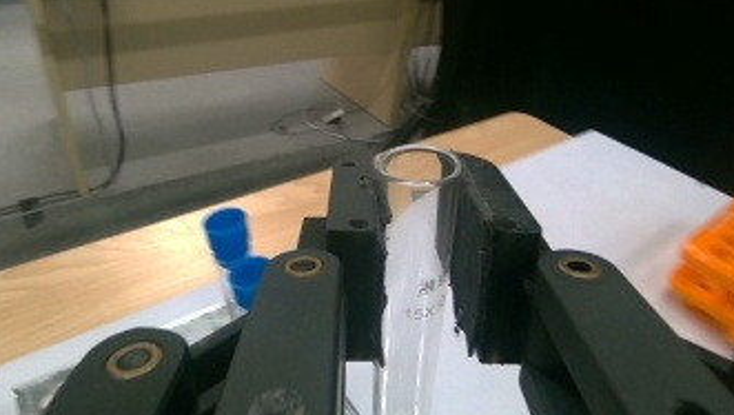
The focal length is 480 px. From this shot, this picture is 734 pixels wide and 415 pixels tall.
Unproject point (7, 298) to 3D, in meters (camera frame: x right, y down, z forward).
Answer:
(-0.239, 0.060, 0.317)

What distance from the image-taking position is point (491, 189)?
0.300 feet

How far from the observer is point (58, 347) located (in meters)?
0.27

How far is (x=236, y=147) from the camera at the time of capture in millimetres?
1754

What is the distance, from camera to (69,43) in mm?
1209

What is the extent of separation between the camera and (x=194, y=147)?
1.73 metres

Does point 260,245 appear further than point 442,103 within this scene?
No

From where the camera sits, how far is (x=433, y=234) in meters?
0.09

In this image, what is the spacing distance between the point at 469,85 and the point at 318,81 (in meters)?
1.05

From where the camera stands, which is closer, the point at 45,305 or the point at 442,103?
the point at 45,305

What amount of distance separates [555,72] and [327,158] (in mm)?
821

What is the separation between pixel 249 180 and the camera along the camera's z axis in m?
1.59

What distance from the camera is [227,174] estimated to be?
1.61 meters

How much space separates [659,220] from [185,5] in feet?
4.29

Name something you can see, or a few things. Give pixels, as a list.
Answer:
- clear open-topped glass tube (418, 254)

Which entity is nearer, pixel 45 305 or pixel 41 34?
pixel 45 305

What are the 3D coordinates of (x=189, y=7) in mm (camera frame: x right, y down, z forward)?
(-502, -565, 1326)

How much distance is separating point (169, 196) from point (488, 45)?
1066mm
